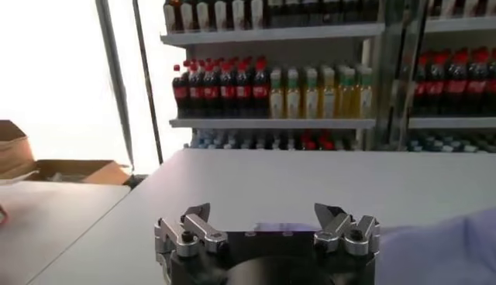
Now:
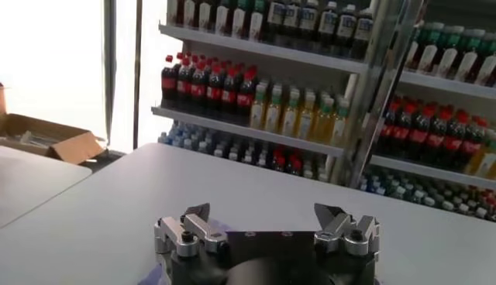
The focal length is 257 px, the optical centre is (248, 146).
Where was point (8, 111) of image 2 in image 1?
[35, 159]
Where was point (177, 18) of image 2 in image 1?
[177, 25]
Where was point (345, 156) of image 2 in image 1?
[376, 127]
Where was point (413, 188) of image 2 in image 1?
[460, 144]
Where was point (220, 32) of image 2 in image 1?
[222, 29]
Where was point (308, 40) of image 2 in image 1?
[314, 14]
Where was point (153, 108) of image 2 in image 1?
[171, 121]
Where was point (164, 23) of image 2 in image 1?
[165, 33]
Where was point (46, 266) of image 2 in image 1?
out of view
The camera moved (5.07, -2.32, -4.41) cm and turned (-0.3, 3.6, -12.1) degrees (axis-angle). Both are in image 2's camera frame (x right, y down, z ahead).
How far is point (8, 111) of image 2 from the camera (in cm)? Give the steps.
Match in image 1: (35, 159)
Lens distortion: small
Without the rotation = (35, 159) rotated by (0.3, -3.6, 12.1) degrees = (9, 109)
Disparity in y = 109 - 111 = -2 px, too small to triangulate
Depth by eye ≈ 207.8 cm
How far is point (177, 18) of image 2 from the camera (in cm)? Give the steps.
Match in image 1: (177, 25)
Lens distortion: small
Without the rotation = (177, 25) rotated by (0.3, -3.6, 12.1) degrees = (187, 7)
Disparity in y = 7 - 18 = -11 px
Pixels from centre = 7 - 146 = -139 px
Depth = (focal length × move down - pixels from centre × move ahead) / disparity = (257 × (-2.32) - (-139) × (-4.41)) / (-11) = (-596.24 - 612.99) / (-11) = -1209.23 / (-11) = 109.9 cm
